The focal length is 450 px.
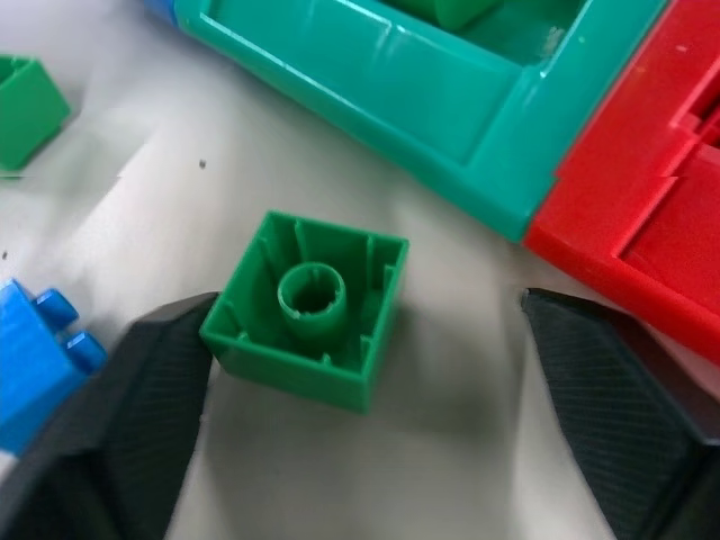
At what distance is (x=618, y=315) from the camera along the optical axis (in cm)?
7.7

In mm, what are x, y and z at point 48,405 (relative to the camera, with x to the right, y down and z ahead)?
(-57, 26, 82)

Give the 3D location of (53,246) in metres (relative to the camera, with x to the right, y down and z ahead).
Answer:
(-0.081, -0.006, 0.119)

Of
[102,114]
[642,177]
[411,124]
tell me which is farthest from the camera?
[102,114]

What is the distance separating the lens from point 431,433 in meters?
0.088

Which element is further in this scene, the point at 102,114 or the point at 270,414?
the point at 102,114

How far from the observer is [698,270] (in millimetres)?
67

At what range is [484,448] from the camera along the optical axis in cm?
8.6

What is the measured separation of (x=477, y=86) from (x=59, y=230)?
0.374 feet

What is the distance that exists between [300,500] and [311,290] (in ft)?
0.128

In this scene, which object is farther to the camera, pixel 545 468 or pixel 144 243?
pixel 144 243

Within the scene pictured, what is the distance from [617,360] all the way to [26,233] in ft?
0.468

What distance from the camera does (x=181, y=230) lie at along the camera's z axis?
120 mm

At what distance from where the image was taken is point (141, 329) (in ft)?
0.240

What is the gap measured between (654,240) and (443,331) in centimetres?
4.4

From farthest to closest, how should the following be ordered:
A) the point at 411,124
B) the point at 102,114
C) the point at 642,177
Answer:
the point at 102,114 > the point at 411,124 > the point at 642,177

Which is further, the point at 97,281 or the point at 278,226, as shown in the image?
the point at 97,281

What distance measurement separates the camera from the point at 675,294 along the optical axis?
0.068 m

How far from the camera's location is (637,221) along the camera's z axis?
2.76 inches

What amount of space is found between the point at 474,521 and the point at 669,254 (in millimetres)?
56

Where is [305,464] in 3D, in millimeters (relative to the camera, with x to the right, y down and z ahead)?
(-9, 38, 85)

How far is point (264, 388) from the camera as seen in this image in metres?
0.094

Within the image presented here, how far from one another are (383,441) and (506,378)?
1.15 inches
